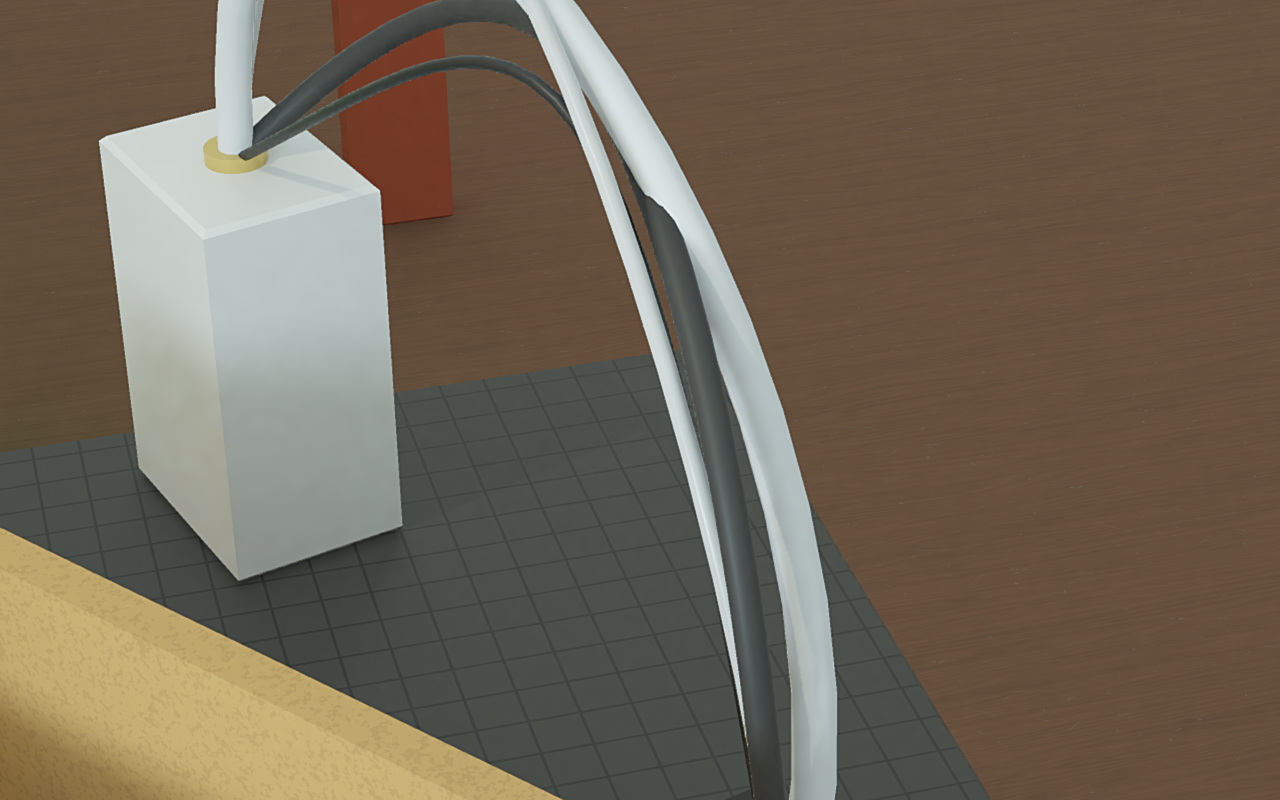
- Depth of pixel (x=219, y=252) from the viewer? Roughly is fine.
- The camera is 0.9 m from pixel (x=219, y=252).
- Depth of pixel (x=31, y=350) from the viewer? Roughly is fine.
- The camera is 2.7 m from pixel (x=31, y=350).
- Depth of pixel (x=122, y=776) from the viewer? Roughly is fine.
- The camera is 0.7 m from pixel (x=122, y=776).
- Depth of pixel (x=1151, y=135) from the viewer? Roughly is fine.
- The camera is 3.1 m from pixel (x=1151, y=135).
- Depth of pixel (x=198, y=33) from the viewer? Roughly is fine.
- The camera is 3.4 m from pixel (x=198, y=33).
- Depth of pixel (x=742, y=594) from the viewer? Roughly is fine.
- The camera is 0.7 m from pixel (x=742, y=594).
